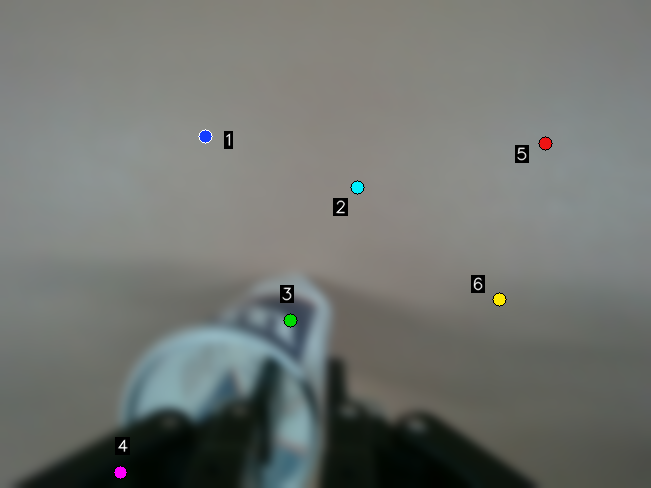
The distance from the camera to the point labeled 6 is 13 inches.
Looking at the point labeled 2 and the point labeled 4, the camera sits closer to the point labeled 4.
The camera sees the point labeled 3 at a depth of 8 inches.
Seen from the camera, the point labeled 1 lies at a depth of 14 inches.
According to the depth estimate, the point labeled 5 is 13 inches from the camera.
